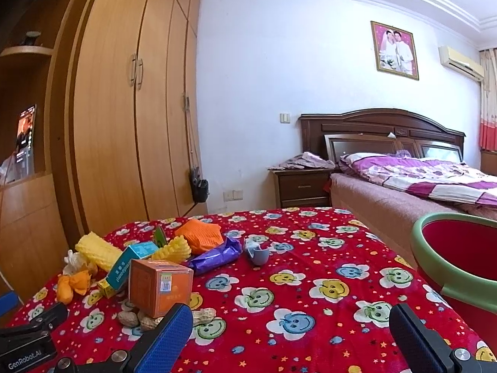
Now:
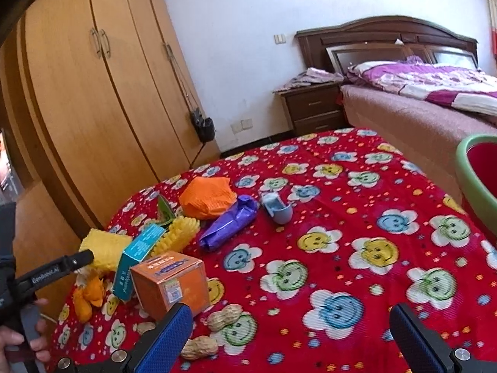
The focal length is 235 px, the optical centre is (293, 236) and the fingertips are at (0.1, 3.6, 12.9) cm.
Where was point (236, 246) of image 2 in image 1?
[218, 275]
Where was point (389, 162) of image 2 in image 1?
[355, 233]
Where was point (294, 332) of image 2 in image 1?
[257, 333]
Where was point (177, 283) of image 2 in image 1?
[170, 278]
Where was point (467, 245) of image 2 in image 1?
[409, 286]
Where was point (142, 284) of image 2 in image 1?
[139, 272]
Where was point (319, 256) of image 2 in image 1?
[285, 287]
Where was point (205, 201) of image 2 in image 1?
[198, 237]
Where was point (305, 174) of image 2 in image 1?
[284, 235]
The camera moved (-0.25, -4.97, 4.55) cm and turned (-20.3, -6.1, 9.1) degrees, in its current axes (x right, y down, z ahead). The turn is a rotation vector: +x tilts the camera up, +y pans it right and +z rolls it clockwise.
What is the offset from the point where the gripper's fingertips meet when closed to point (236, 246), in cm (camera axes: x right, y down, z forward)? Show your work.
Match in image 1: (218, 275)
Lens distortion: small
Corrected for the turn = (218, 275) rotated by (20.3, 6.1, -9.1) degrees = (245, 200)
Shift in y = 200 - 246 = -46 px
Pixels from centre = 200 - 236 = -36 px
Depth = (focal length · move down - pixels from centre · move ahead) / shift = (235 · (-4.97) - (-36) · 4.55) / (-46) = (-1167.95 - (-163.8)) / (-46) = -1004.15 / (-46) = 21.8 cm
Right of the camera = (x - centre x) · depth / focal length = (236 - 293) · 21.8 / 235 = -5.3 cm
Down from the camera = (y - centre y) · depth / focal length = (246 - 236) · 21.8 / 235 = 0.9 cm
Offset = (right, down, depth) - fingertips = (-5.3, 0.9, 21.8) - (0.1, 3.6, 12.9) = (-5.4, -2.7, 8.9) cm
If I closed now, would that point be between the fingertips? no
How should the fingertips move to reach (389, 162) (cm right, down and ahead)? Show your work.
Match in image 1: (355, 233)
Lens distortion: too large to triangulate
Estimated depth ≈ 27.1 cm
Right of the camera ≈ 12.3 cm
Down from the camera ≈ -9.4 cm
Offset = (right, down, depth) - fingertips = (12.3, -9.4, 27.1) - (0.1, 3.6, 12.9) = (12.2, -13.0, 14.2) cm
If I closed now, would that point be between the fingertips? no
